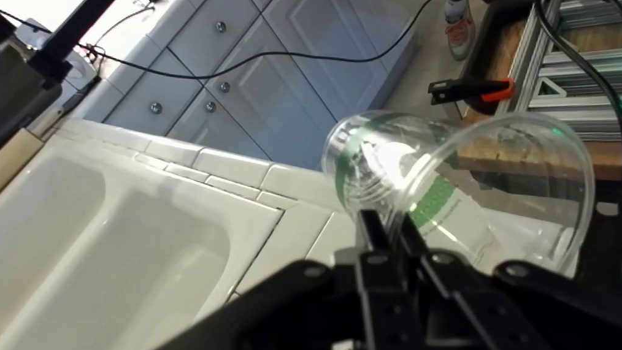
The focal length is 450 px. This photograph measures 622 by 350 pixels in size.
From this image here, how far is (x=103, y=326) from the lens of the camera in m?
0.739

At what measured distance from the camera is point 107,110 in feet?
3.512

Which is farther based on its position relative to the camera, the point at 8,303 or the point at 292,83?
the point at 292,83

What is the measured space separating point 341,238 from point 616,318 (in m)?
0.314

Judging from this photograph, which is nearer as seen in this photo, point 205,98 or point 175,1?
point 175,1

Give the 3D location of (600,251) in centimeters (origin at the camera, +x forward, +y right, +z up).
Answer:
(23.6, 15.1, -4.0)

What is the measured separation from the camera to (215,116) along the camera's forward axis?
51.83 inches

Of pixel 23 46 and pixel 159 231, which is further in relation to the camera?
pixel 159 231

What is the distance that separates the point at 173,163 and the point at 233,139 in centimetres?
72.7

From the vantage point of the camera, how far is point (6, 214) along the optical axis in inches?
36.08

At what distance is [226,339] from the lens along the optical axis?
0.304 ft

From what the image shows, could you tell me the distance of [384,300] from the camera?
100 millimetres

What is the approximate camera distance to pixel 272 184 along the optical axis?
510mm

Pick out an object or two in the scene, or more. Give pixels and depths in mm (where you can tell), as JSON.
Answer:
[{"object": "white sink", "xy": [155, 245], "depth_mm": 782}, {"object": "clear plastic cup", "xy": [431, 201]}]

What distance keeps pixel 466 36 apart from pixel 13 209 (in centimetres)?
187.3

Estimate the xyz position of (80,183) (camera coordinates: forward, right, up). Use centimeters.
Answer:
(91.2, -47.1, -1.8)

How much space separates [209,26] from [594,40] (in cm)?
94.9

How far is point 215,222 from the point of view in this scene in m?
0.540
